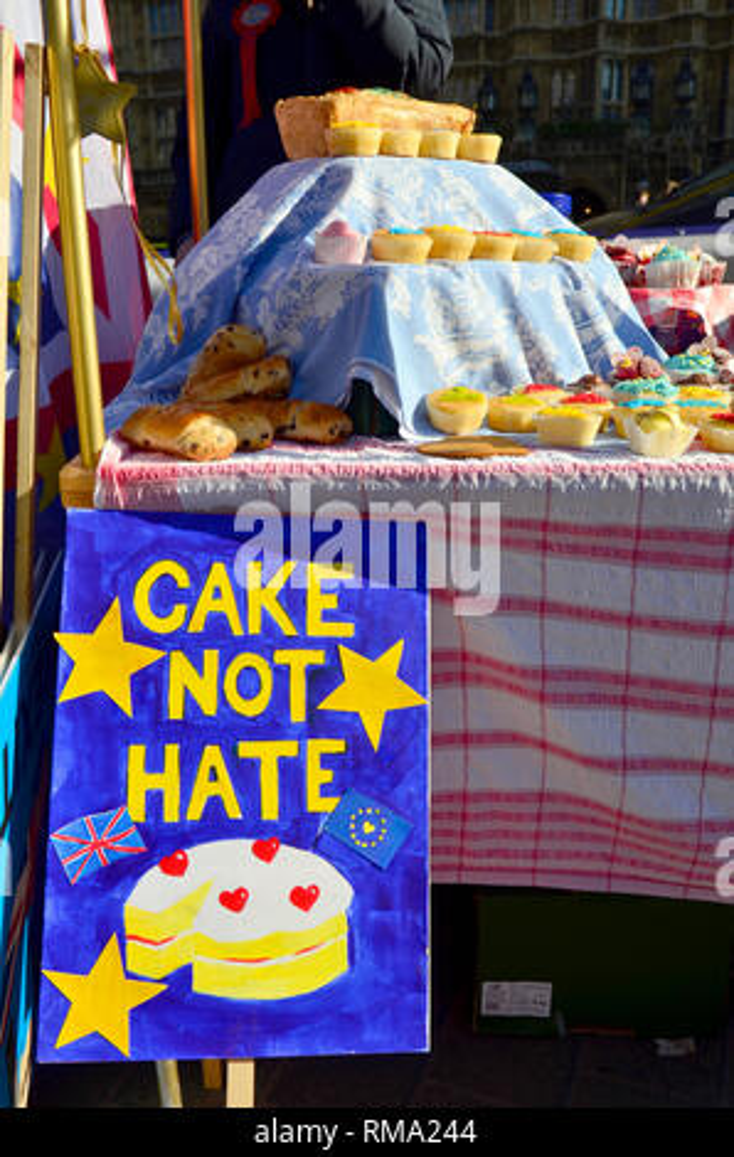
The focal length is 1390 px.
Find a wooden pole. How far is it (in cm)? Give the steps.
Pixel: (28, 331)
Endpoints: (23, 626), (33, 45)
Apparent size = √((33 - 23)² + (626 - 45)²) = 581 px
Physical size ≈ 59.5 cm
Depth = focal length · physical size / apparent size = 1390 · 59.5 / 581 = 142.3 cm
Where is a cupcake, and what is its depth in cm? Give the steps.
Pixel: (656, 432)
Endpoints: (624, 424), (690, 441)
Apparent size = √((690 - 624)² + (441 - 424)²) = 68 px
Physical size ≈ 7.3 cm
Depth = focal length · physical size / apparent size = 1390 · 7.3 / 68 = 149.2 cm
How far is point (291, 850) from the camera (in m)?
1.399
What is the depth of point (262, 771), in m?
1.406
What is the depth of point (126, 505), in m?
1.444
